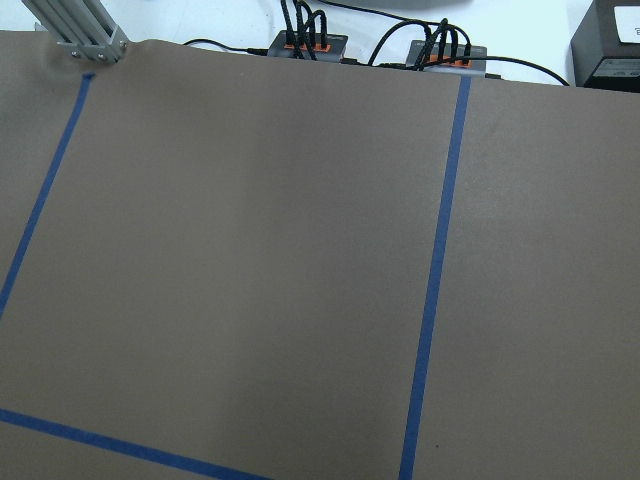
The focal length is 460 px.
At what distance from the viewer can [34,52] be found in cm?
52.9

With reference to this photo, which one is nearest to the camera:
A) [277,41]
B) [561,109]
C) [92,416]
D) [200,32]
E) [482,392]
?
[482,392]

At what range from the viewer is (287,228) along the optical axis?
1.419ft

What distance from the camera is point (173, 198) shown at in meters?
0.455

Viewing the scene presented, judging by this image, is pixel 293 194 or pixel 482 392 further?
pixel 293 194

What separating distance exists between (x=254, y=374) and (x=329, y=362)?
0.214 ft

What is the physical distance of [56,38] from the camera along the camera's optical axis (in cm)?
48.8

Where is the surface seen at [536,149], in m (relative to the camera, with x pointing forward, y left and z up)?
(0.429, -0.201, 0.083)

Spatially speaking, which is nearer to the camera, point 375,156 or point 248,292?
point 248,292

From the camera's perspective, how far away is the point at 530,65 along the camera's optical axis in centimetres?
54.5

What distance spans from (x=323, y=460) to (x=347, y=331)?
0.341 ft

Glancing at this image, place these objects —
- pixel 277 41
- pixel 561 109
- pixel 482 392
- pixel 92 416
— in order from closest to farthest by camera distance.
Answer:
pixel 482 392, pixel 92 416, pixel 561 109, pixel 277 41

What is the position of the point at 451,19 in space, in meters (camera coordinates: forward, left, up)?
(0.602, -0.172, 0.286)

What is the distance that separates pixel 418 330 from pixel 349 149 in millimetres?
183

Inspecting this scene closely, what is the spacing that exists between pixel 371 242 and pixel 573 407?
0.683 feet

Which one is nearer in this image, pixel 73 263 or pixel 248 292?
pixel 248 292

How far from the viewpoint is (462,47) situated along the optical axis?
0.540 metres

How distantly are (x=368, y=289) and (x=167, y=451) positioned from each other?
21.7 cm

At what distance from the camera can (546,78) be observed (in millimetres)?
544

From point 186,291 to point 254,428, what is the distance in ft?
0.444

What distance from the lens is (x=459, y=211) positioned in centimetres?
42.0

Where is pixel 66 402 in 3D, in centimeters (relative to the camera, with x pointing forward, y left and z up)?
(40.5, 22.3, -14.5)

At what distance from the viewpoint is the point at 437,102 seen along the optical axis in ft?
1.493
